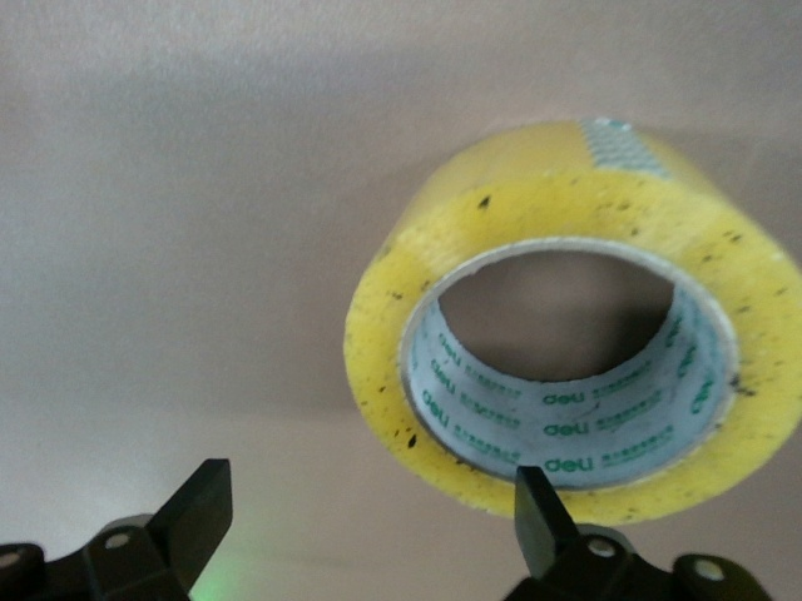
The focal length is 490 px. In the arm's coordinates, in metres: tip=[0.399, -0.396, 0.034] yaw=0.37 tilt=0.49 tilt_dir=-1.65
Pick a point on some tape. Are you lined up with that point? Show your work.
Tape: at (577, 338)
Where the gripper would land: (402, 406)
Offset right in the picture ≈ 0.062 m
Offset up in the picture ≈ 0.041 m
Picture right, in the arm's axes = (cos(yaw), sin(yaw)) = (cos(0.37), sin(0.37)) = (0.932, 0.362)
Picture up, in the arm's axes = (-sin(yaw), cos(yaw)) = (-0.362, 0.932)
Move = offset right · picture right + offset up · picture up = 0.062 · (0.932, 0.362) + 0.041 · (-0.362, 0.932) = (0.043, 0.061) m
New position = tip + move = (0.399, -0.396) + (0.043, 0.061) = (0.442, -0.335) m
Distance to move = √(0.043² + 0.061²) = 0.075 m
Lined up (within 0.02 m)? 0.075 ≥ 0.02, so no
